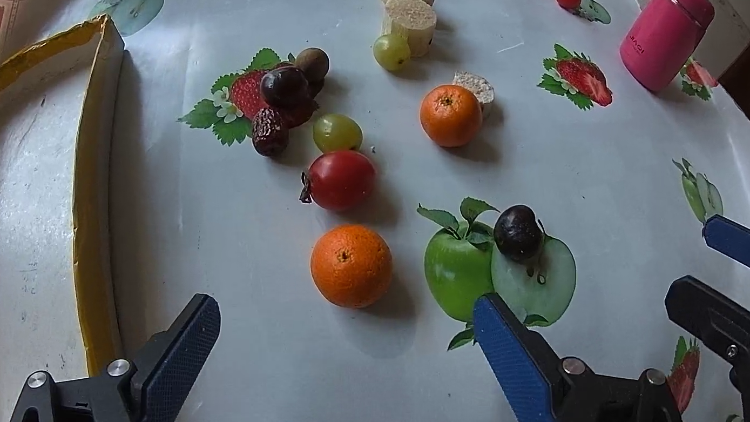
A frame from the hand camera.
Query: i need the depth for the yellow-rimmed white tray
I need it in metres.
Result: 0.140
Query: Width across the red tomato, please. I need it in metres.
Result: 0.034
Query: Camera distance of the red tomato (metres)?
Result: 0.151
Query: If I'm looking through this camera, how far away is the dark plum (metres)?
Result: 0.147
